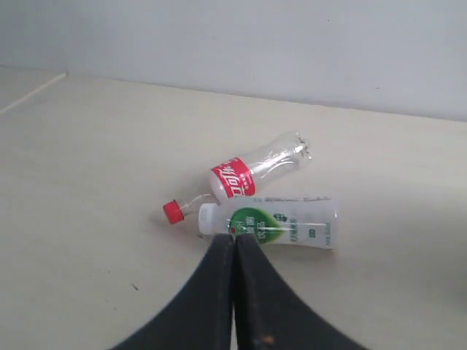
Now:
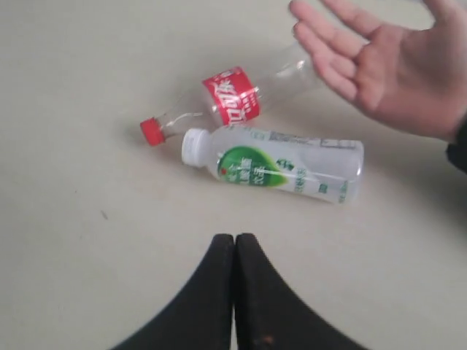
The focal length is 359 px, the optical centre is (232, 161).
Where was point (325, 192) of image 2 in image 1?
[314, 236]
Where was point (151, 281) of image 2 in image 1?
hidden
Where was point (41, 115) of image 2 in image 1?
[77, 215]
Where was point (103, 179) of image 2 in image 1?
[131, 256]
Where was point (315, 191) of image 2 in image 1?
[306, 237]
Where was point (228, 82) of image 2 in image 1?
[229, 167]
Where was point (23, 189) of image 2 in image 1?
[63, 272]
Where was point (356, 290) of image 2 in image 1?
[355, 315]
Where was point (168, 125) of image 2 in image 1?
[184, 206]
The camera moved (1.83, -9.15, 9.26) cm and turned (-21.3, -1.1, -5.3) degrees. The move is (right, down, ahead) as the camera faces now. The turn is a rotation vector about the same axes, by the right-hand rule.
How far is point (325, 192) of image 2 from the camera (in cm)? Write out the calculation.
In image 1: (314, 236)
Lens distortion: small
Corrected for the turn = (314, 236) rotated by (21.3, 1.1, 5.3) degrees = (319, 109)
Parallax in y = 109 − 192 = -83 px
Pixels from centre = 109 − 161 = -52 px
Depth = (focal length × move down − pixels from centre × move ahead) ÷ parallax = (359 × (-9.15) − (-52) × 9.26) ÷ (-83) = (-3284.85 − (-481.52)) ÷ (-83) = -2803.33 ÷ (-83) = 33.8 cm
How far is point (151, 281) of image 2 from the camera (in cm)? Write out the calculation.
In image 1: hidden, so can't triangulate
Estimated depth ≈ 34.9 cm
